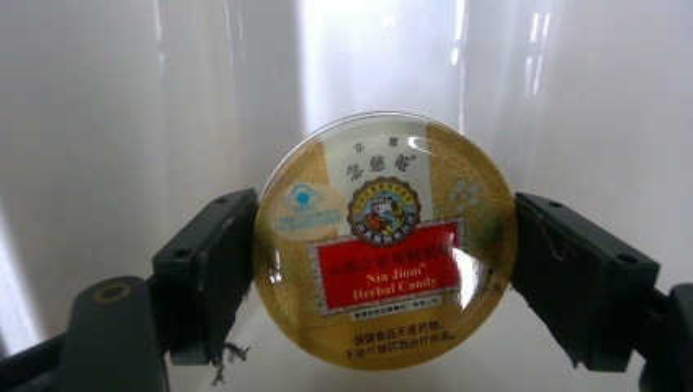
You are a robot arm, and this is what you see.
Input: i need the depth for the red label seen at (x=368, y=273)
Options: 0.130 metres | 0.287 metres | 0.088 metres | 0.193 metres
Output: 0.088 metres
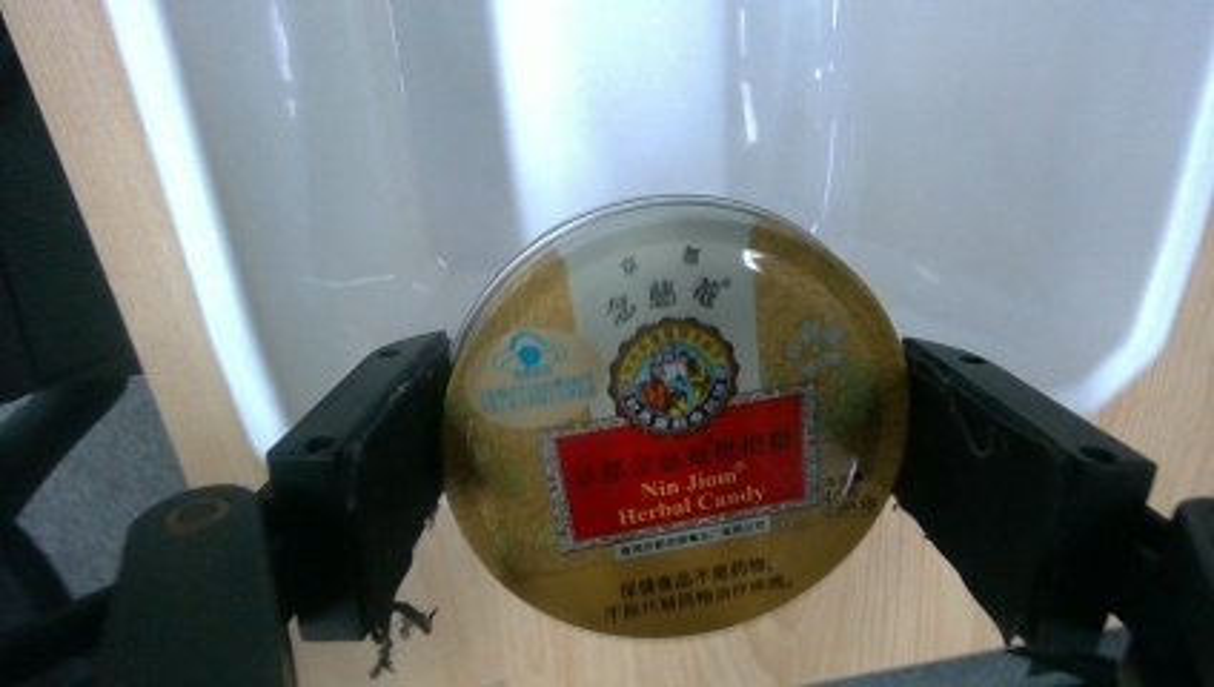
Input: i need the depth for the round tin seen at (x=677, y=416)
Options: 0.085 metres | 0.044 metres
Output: 0.085 metres
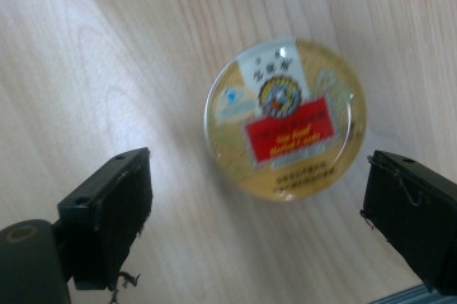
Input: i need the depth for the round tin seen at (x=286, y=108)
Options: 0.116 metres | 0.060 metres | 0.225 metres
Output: 0.116 metres
